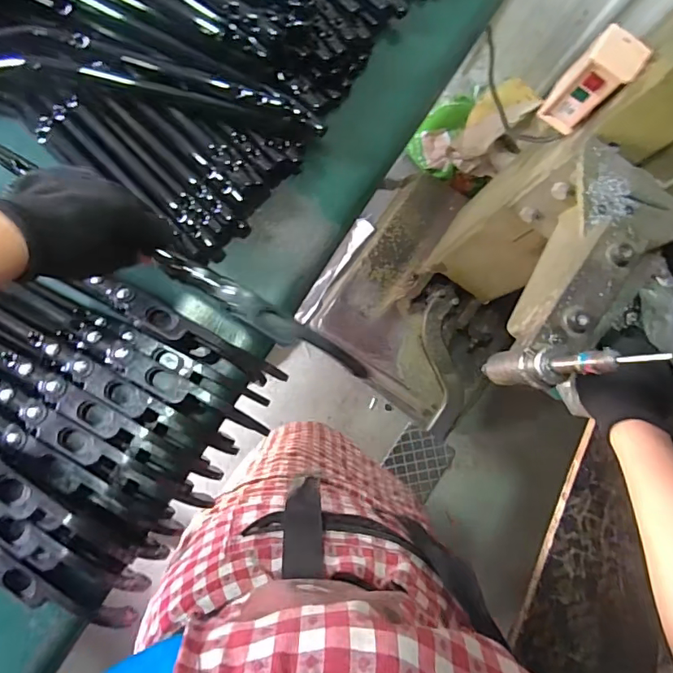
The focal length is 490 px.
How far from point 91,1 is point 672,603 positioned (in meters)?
0.693

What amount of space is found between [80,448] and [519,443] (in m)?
1.050

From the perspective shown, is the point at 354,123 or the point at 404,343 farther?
the point at 404,343

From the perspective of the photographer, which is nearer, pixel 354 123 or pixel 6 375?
pixel 6 375

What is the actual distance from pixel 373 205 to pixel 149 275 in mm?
885

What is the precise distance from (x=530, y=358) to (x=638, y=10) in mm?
939

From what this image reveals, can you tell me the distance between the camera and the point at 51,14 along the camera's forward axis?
1.500 feet

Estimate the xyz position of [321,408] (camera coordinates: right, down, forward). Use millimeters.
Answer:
(-39, 189, 1290)

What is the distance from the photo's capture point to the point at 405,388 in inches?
47.94

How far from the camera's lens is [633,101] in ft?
1.523

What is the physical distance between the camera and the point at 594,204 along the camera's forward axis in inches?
20.41

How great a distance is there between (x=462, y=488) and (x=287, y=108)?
3.693 feet

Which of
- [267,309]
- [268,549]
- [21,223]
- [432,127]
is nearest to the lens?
[21,223]

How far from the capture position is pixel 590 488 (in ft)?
1.880

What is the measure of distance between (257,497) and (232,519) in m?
0.050

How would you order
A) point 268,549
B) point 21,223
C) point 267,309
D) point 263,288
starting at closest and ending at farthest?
point 21,223
point 268,549
point 267,309
point 263,288

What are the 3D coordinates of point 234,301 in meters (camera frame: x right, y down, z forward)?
(-0.087, -0.030, 0.420)

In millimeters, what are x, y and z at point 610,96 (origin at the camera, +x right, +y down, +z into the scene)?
(285, -250, 512)

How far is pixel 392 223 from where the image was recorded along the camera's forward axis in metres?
1.237

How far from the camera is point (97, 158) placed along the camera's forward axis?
1.575 ft

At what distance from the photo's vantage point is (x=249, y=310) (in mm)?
415

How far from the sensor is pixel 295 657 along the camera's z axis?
0.188 m

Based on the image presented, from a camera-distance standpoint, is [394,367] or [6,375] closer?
[6,375]
